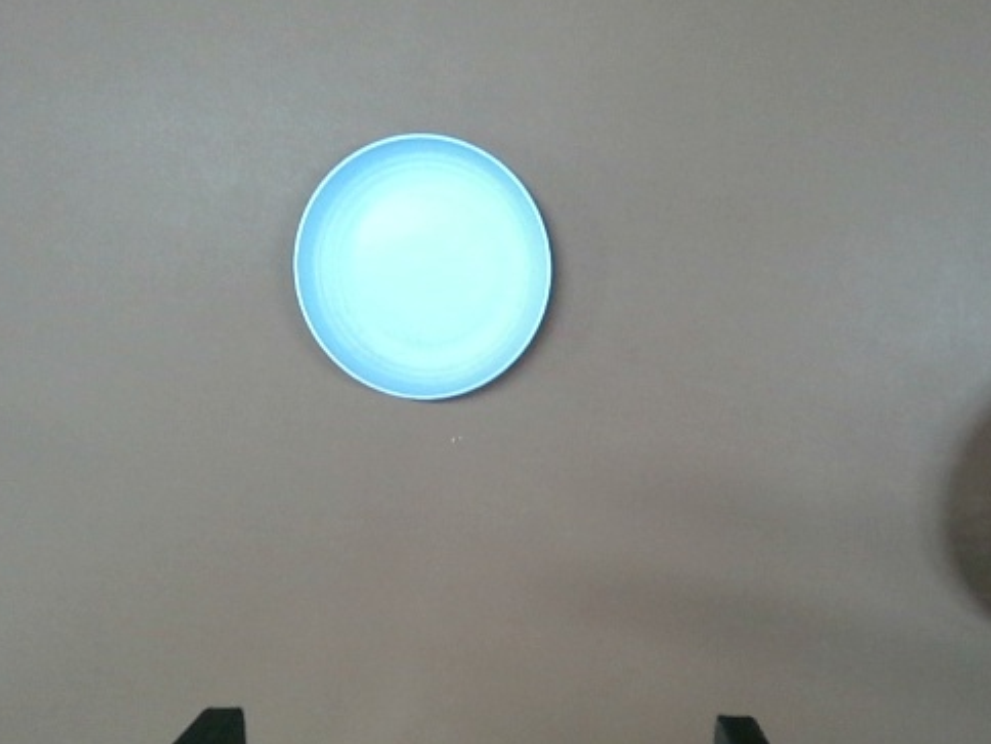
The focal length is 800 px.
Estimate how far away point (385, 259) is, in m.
0.62
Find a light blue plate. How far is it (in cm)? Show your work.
Pixel: (422, 238)
Edge pixels: (422, 136), (422, 398)
Span in the image = 398 − 136 = 262 px
Physical span ≈ 19.9 cm
Distance from the camera = focal length × physical span / span in the image = 800 × 19.9 / 262 = 60.8 cm
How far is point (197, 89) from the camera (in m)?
0.61
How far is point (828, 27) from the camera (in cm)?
59.3
